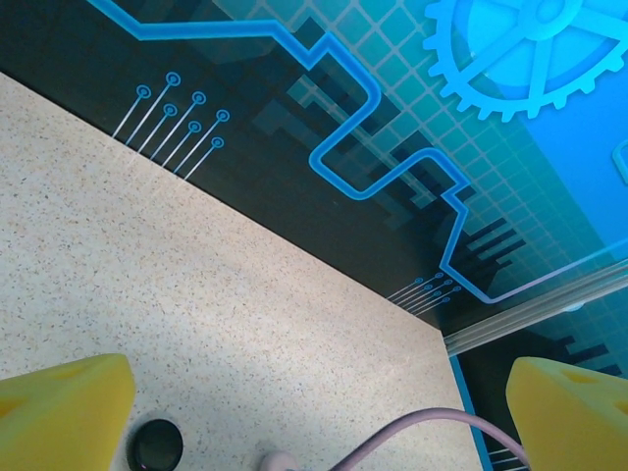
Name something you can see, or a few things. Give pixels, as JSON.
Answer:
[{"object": "lilac cable", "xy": [433, 414]}]

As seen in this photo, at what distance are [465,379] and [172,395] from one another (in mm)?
779

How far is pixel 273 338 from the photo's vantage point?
53.7 cm

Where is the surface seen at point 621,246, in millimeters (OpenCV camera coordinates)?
(620, 24, 761)

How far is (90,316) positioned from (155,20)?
1.069 ft

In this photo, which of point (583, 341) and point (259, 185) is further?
point (583, 341)

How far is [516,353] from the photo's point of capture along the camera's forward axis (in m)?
0.878

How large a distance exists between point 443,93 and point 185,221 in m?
0.390

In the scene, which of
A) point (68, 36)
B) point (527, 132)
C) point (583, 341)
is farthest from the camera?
point (583, 341)

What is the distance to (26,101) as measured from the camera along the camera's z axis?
0.447m

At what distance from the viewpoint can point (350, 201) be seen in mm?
633

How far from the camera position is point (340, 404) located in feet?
1.845

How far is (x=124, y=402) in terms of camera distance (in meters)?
0.092

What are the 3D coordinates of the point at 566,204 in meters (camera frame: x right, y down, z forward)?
(0.446, -0.053, 0.667)

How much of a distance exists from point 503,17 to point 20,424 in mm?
546

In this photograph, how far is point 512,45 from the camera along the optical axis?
1.530ft

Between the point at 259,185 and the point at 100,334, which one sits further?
the point at 259,185

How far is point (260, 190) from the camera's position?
60.5 cm
